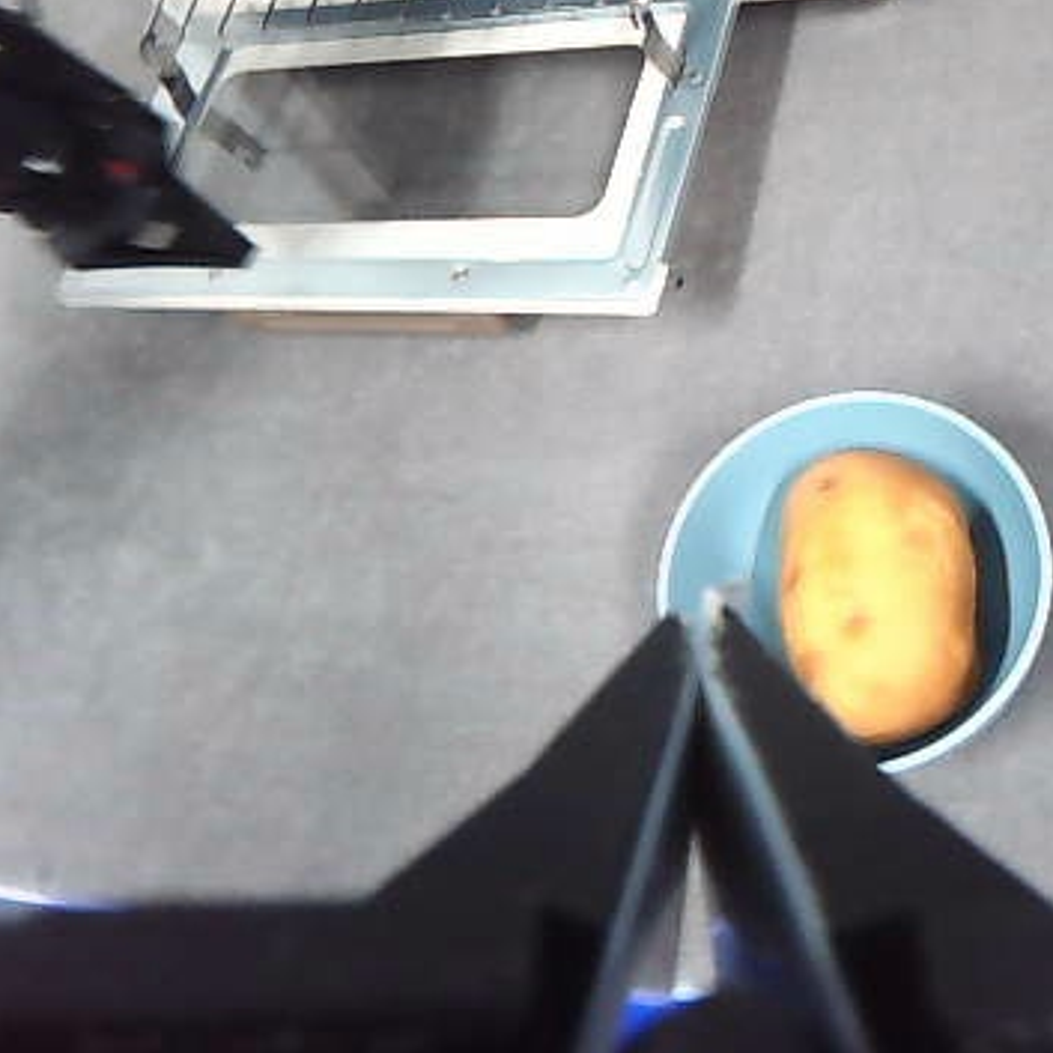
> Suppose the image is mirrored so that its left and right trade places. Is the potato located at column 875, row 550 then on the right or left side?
Left
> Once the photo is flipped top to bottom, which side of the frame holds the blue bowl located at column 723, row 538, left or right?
Right
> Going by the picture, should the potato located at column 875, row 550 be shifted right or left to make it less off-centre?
Left
